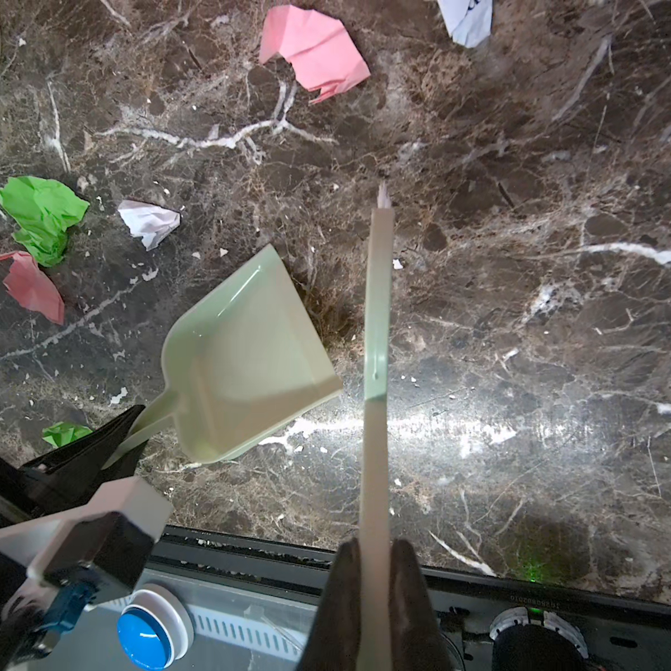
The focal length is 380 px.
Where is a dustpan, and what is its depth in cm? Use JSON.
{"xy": [246, 362], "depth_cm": 31.1}
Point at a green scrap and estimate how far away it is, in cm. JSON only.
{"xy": [45, 206], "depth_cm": 34.7}
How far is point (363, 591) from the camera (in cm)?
7.8
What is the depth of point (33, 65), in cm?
33.6
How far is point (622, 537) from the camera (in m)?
0.251
